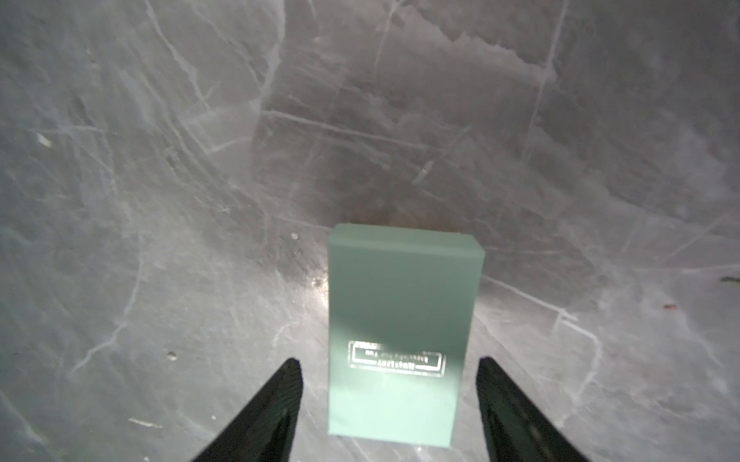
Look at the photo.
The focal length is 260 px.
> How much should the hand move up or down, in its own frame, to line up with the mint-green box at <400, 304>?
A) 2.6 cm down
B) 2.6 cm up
B)
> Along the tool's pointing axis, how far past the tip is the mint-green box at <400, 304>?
0.5 cm
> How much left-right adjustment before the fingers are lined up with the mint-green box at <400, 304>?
0.6 cm right
